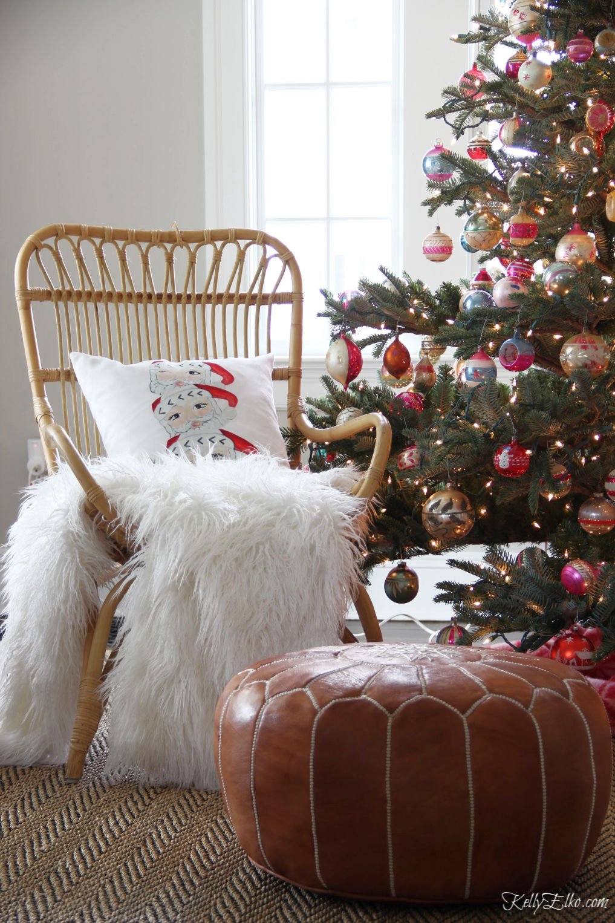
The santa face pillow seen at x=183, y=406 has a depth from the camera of 93.6 in.
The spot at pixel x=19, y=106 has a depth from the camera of 136.8 in.
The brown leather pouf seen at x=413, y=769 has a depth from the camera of 65.0 in.
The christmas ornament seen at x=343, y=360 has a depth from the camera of 96.8 in.
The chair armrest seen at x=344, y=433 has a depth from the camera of 93.7 in.
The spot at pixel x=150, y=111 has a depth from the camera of 136.5 in.
